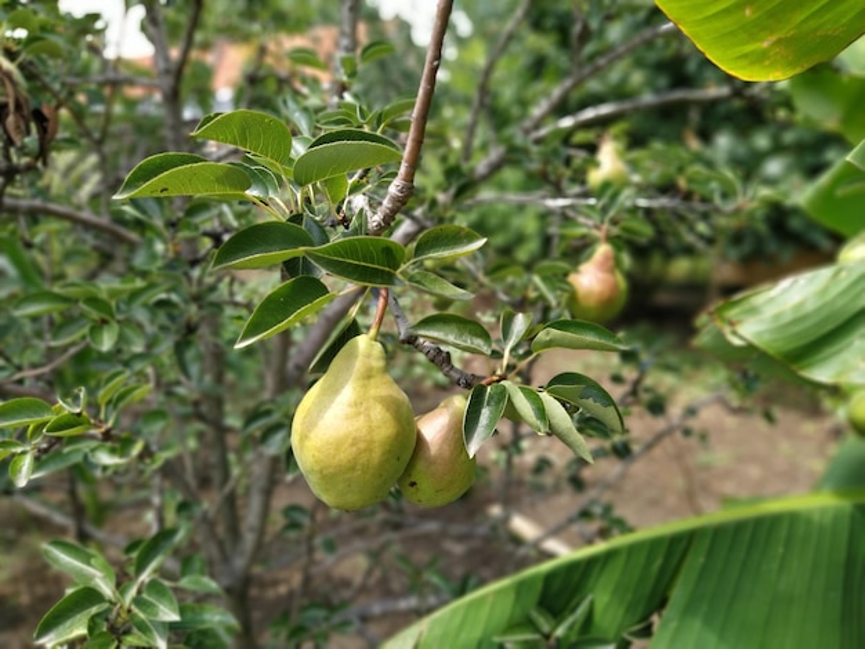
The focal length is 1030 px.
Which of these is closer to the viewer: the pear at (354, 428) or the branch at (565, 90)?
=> pear
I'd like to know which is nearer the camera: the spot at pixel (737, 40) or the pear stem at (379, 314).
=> pear stem at (379, 314)
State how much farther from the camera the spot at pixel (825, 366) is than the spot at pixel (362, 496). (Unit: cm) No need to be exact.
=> 37
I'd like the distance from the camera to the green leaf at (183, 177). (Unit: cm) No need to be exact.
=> 50
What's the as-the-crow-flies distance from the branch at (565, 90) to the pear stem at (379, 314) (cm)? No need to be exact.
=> 68
